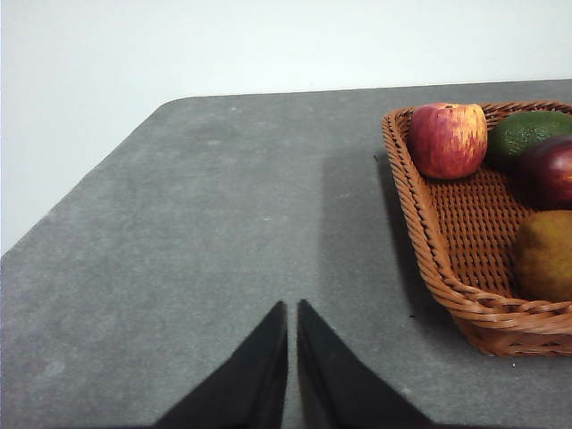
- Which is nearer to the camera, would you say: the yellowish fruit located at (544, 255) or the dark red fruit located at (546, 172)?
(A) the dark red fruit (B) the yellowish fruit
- B
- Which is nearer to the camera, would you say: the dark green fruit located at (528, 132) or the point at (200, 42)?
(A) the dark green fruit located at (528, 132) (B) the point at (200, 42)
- A
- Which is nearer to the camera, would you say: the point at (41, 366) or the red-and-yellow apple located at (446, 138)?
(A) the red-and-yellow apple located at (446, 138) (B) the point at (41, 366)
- B
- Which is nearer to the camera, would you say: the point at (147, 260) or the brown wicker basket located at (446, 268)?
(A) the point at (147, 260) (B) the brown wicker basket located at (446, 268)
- B
